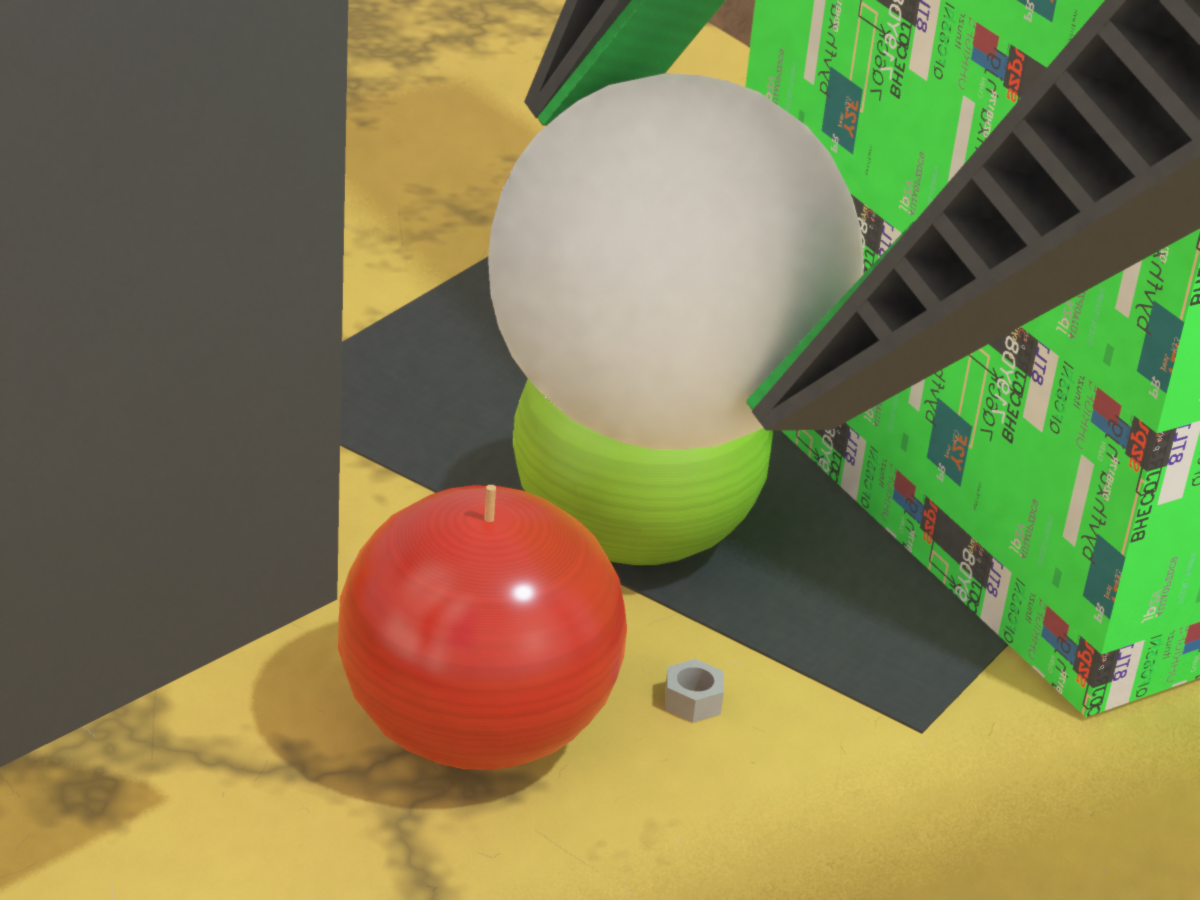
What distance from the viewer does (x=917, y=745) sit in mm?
668

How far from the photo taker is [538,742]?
0.62 metres

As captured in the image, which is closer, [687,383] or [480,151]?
[687,383]

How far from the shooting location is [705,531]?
69.9 cm

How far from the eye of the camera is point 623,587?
2.358ft

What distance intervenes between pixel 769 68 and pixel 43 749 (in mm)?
309

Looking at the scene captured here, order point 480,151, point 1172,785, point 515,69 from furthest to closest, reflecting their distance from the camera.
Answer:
point 515,69 > point 480,151 > point 1172,785

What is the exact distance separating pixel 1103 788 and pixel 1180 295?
144 mm

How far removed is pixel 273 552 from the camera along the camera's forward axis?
549mm

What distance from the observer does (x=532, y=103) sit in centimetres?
35.0

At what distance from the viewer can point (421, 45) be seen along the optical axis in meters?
1.03

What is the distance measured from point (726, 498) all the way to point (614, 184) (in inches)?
14.92

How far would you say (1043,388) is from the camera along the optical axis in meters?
0.66

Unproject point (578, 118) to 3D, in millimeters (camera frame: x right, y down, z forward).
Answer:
(-3, -47, 332)

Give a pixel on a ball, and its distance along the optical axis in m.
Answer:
[668,256], 0.318 m

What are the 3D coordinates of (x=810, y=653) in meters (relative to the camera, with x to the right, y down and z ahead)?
(0.062, 0.060, 0.697)

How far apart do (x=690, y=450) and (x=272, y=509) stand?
0.17 metres

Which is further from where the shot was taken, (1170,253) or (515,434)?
(515,434)
